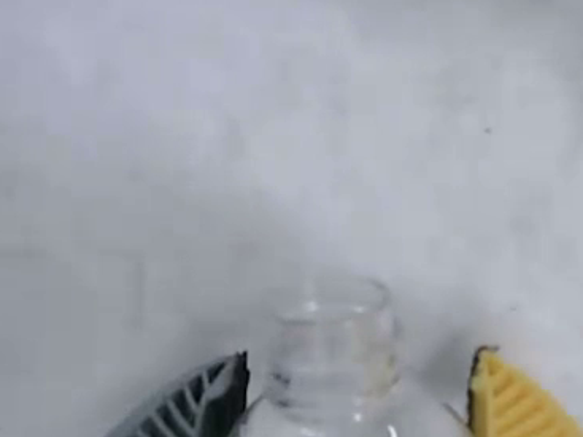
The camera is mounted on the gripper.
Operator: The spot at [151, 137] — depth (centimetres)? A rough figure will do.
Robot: Roughly 13 centimetres
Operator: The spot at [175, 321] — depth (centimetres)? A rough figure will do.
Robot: Roughly 14 centimetres
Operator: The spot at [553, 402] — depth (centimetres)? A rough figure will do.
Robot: Roughly 11 centimetres
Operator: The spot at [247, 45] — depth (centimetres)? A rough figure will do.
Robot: Roughly 13 centimetres
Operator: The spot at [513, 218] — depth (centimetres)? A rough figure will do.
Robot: Roughly 13 centimetres
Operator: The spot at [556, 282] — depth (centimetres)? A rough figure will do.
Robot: Roughly 13 centimetres
